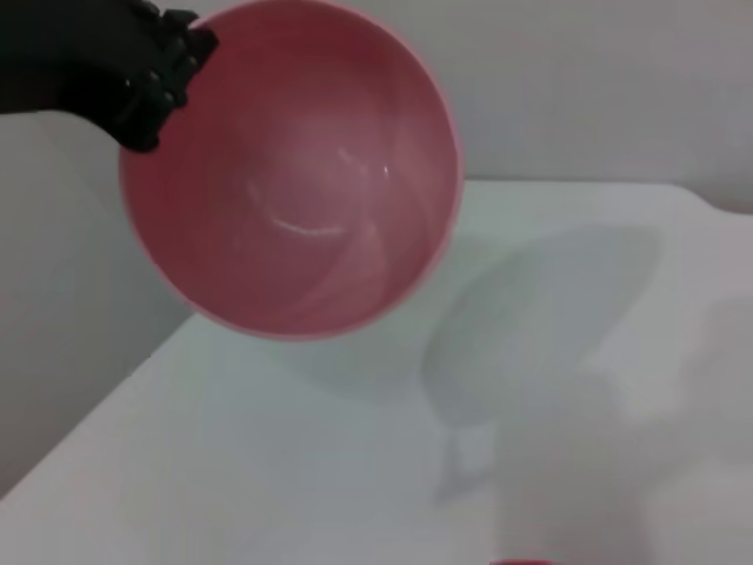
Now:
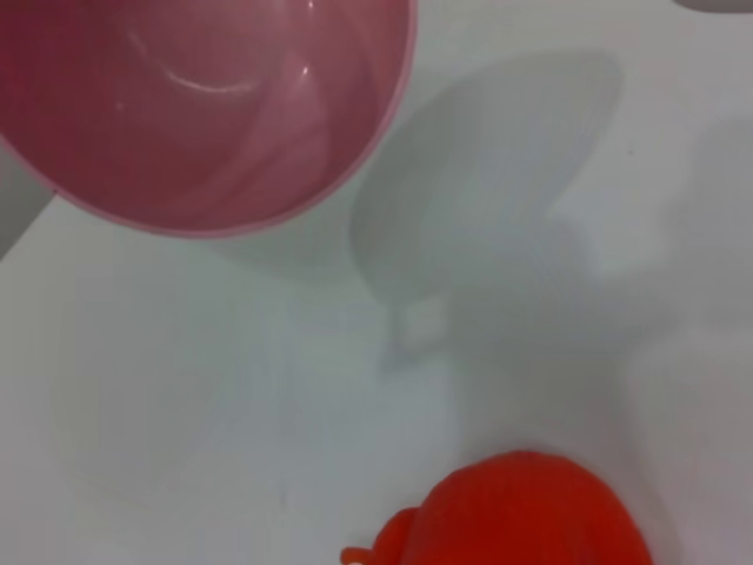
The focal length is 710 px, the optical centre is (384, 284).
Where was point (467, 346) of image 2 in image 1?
[512, 480]
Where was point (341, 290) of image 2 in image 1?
[406, 425]
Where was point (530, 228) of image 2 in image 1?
[574, 381]
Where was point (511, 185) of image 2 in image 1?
[560, 343]
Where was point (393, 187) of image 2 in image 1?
[459, 340]
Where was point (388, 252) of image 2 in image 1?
[450, 394]
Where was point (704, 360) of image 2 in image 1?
[719, 504]
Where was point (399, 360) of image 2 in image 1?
[451, 489]
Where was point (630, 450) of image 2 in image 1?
out of view
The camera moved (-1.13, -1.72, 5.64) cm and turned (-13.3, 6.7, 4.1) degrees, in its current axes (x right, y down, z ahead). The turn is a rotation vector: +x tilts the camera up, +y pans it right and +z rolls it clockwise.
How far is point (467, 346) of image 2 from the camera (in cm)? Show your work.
Match in image 1: (512, 480)
Lens distortion: small
With the camera's turn undone = (512, 480) rotated by (13.3, -6.7, -4.1) degrees = (432, 303)
Parallax in y = 303 - 346 = -43 px
Pixels from centre = 303 - 284 = 19 px
Depth = (focal length × move down - pixels from centre × move ahead) / parallax = (710 × (-1.72) - 19 × 5.64) / (-43) = (-1221.2 - 107.16) / (-43) = -1328.36 / (-43) = 30.9 cm
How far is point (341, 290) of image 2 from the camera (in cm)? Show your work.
Match in image 1: (406, 425)
Lens distortion: small
With the camera's turn undone = (406, 425) rotated by (13.3, -6.7, -4.1) degrees = (327, 260)
Parallax in y = 260 - 290 = -30 px
Pixels from centre = 260 - 284 = -24 px
Depth = (focal length × move down - pixels from centre × move ahead) / parallax = (710 × (-1.72) - (-24) × 5.64) / (-30) = (-1221.2 - (-135.36)) / (-30) = -1085.84 / (-30) = 36.2 cm
